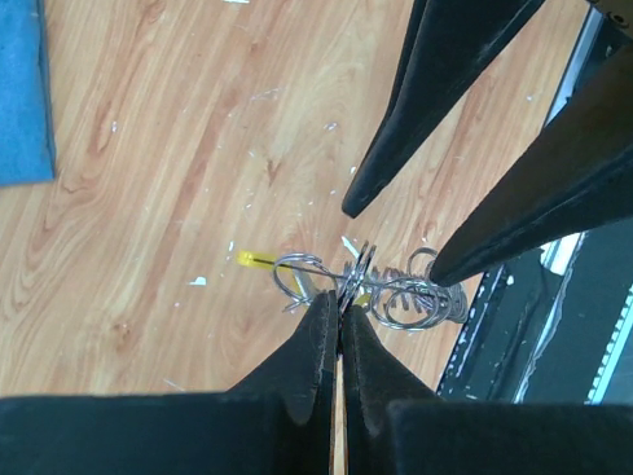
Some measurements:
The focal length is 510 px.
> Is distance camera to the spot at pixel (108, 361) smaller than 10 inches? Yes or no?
no
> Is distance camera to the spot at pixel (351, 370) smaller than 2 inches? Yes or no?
no
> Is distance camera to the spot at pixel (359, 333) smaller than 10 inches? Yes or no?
yes
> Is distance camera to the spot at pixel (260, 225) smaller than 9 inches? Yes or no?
no
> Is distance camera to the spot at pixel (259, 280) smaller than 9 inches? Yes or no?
no
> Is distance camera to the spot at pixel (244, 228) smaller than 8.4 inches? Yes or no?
no
